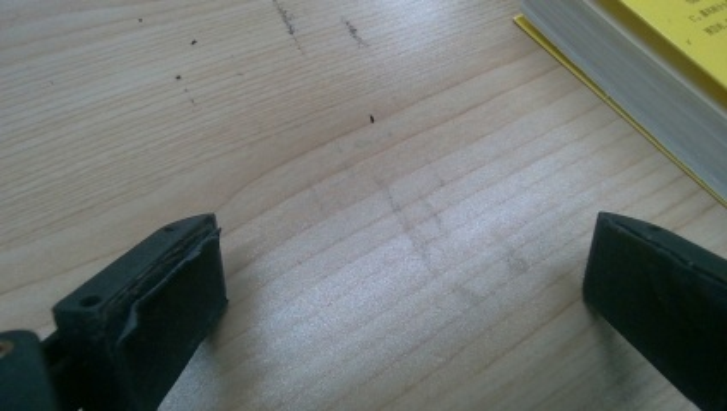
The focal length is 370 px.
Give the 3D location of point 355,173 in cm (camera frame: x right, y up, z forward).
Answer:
(-0.3, 1.0, 11.4)

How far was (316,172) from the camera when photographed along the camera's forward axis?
11.5 centimetres

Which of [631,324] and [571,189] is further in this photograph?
[571,189]

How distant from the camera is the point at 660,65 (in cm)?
10.5

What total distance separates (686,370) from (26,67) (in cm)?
20.9

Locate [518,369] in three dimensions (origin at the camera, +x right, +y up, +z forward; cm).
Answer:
(3.8, -4.0, 9.0)

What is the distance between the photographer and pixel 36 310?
0.098 meters

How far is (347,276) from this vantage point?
10.0 centimetres

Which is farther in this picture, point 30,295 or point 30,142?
point 30,142

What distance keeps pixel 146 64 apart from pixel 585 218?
0.515 feet

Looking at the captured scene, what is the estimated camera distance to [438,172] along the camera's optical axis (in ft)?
0.374

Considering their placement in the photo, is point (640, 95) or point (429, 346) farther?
point (640, 95)

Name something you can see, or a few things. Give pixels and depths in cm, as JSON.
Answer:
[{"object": "yellow book", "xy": [660, 59], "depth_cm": 10.5}]

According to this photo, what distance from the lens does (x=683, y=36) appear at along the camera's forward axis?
0.102 metres

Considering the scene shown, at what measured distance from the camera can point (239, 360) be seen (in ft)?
0.301

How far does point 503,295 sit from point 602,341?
0.026 m

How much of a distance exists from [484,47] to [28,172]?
0.524 ft

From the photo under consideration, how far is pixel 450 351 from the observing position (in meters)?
0.092
